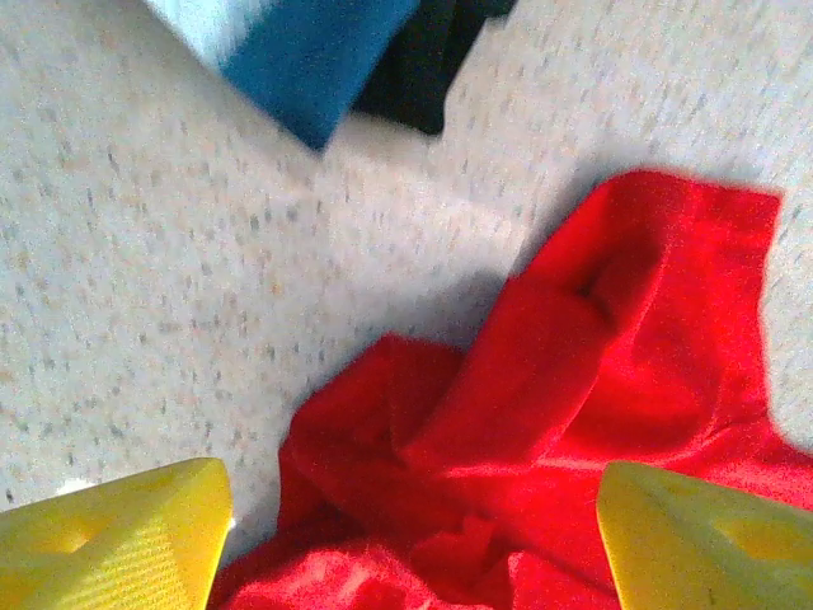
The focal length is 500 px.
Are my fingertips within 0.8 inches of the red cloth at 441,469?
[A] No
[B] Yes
A
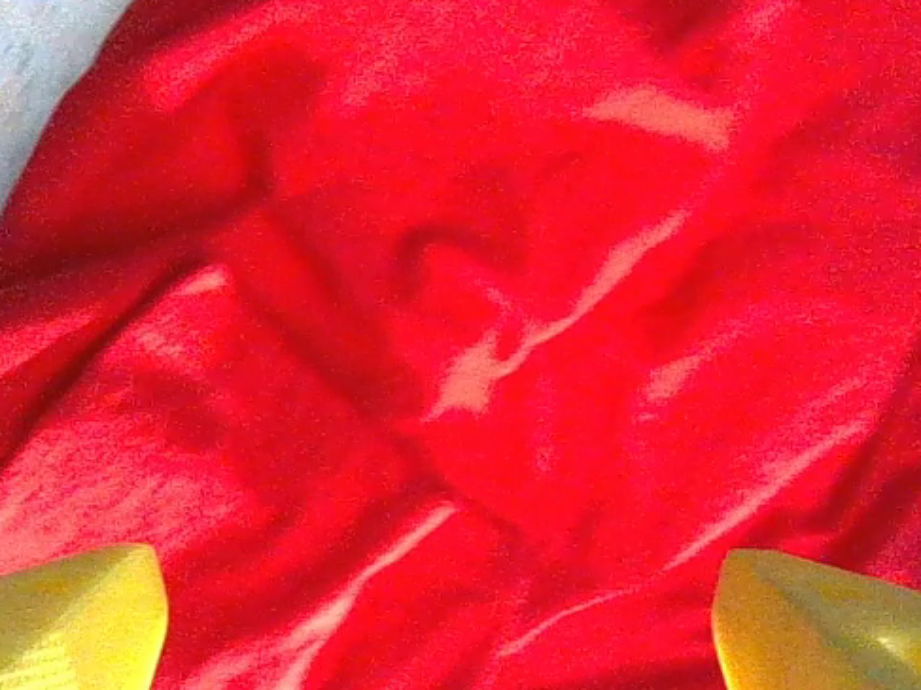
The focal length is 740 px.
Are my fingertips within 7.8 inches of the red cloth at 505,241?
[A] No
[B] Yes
B
